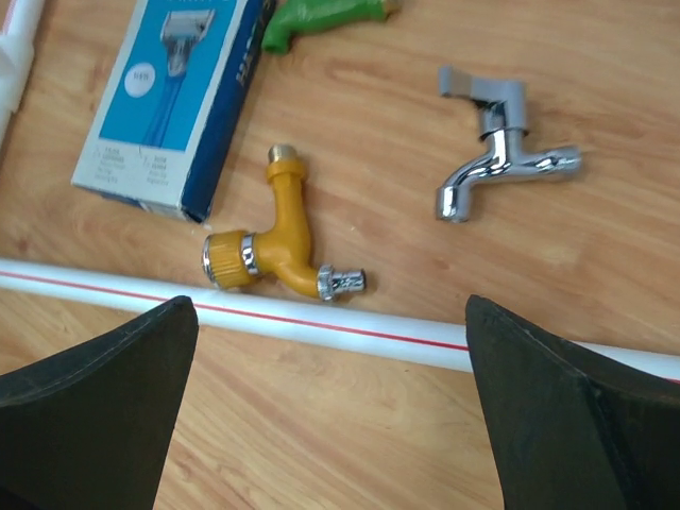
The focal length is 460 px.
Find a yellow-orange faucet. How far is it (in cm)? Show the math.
Location: (274, 239)
Opposite edges: (210, 279), (308, 224)
Span in the image = √((308 - 210)² + (279 - 224)²) = 112 px
Real span ≈ 7.3 cm
Distance from the camera = focal length · real span / span in the image = 460 · 7.3 / 112 = 30.0 cm
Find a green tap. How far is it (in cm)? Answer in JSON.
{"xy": [322, 21], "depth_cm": 33.1}
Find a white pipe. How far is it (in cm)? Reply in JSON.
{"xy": [397, 342], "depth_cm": 25.4}
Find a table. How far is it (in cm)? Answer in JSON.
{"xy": [630, 267], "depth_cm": 24.4}
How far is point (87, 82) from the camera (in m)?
0.426
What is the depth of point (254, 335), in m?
0.313
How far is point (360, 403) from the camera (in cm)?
27.9
